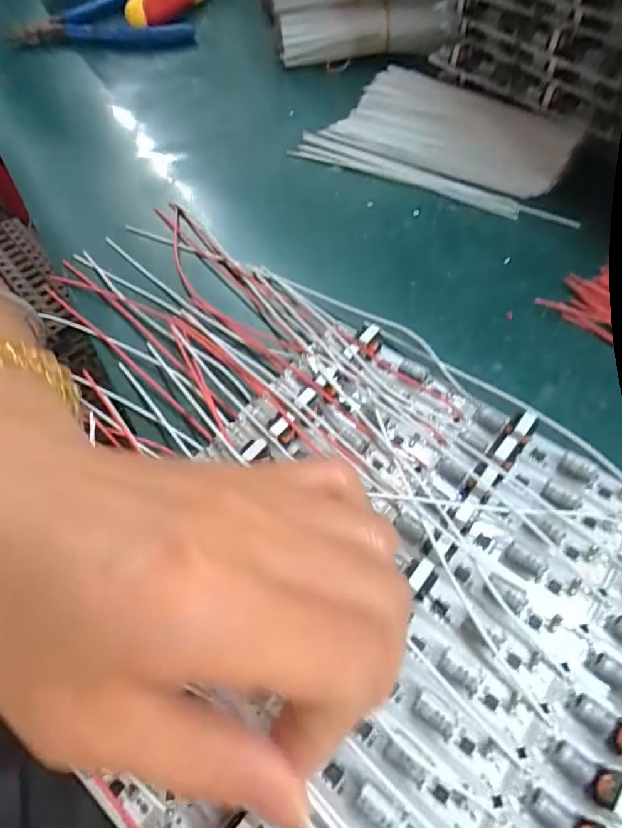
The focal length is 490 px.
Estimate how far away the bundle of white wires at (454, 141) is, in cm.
30.0
